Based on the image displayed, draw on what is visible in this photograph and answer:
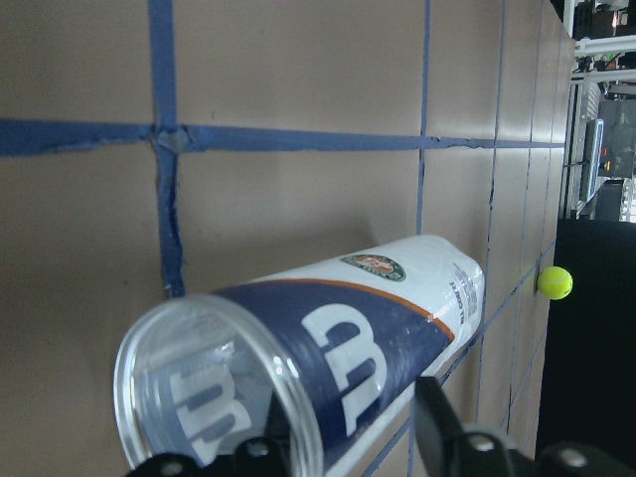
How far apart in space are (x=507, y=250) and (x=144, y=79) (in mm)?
629

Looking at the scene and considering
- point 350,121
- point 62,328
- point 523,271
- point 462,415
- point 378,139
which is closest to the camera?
point 62,328

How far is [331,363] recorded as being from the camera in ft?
0.426

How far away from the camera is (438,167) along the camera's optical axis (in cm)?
39.6

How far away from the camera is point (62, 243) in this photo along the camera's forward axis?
135 millimetres

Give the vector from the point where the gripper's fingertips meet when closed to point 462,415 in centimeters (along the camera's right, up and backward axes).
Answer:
(15.9, -15.9, -40.1)

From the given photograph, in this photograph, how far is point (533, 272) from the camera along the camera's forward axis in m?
0.913

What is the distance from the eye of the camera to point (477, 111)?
1.560 feet

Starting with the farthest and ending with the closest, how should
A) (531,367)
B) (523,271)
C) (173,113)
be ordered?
1. (531,367)
2. (523,271)
3. (173,113)

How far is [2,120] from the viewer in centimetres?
11.9

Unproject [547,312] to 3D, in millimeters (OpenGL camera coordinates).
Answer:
(578, -193, -1181)

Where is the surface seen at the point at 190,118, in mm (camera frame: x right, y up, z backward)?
(-49, 44, -170)

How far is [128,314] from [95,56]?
0.272ft

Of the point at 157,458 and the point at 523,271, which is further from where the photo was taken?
the point at 523,271

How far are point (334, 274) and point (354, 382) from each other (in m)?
0.043

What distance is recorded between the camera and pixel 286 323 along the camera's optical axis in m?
0.128

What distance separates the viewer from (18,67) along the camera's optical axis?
0.121 metres

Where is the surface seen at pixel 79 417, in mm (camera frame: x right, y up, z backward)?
(-77, -57, -146)

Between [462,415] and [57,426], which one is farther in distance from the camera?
[462,415]

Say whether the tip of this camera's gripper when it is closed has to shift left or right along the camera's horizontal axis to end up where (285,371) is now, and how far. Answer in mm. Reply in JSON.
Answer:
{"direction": "left", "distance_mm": 21}

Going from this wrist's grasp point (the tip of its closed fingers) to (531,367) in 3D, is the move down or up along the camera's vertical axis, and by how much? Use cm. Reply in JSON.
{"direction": "down", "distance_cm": 23.8}

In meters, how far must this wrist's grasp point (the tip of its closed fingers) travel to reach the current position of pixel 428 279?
0.070

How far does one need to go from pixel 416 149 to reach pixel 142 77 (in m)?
0.240

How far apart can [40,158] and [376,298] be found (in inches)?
4.51

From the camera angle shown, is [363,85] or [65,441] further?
[363,85]

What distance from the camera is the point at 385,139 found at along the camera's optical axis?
0.306 meters
